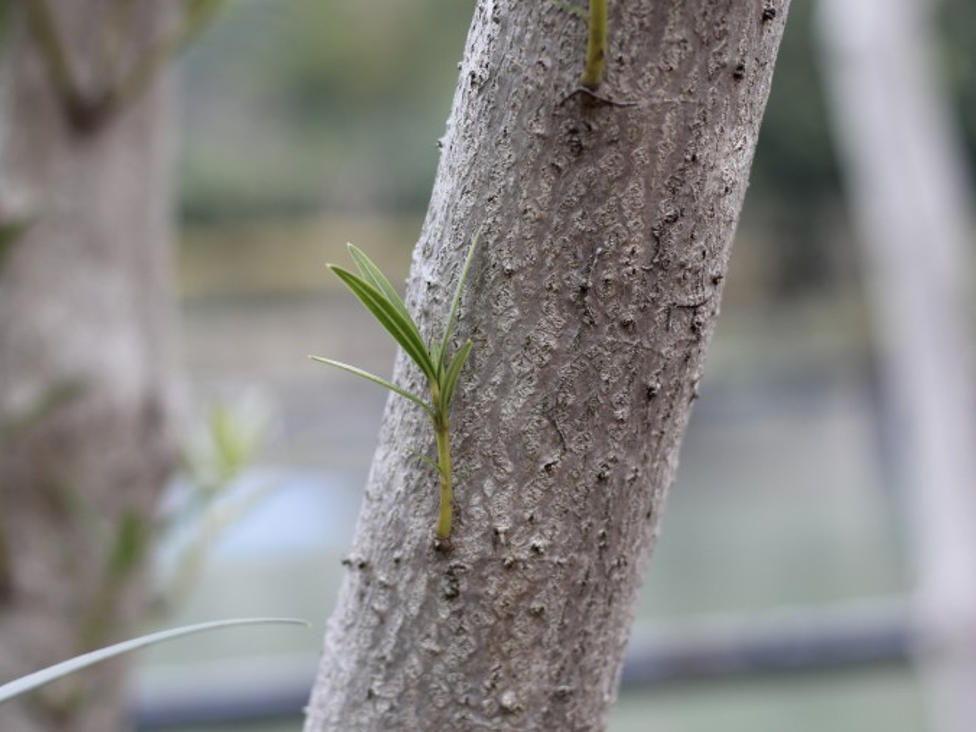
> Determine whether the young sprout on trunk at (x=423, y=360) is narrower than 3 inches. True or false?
True.
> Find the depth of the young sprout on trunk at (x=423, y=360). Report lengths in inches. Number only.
16.8
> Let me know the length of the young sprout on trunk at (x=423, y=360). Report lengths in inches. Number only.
3.0
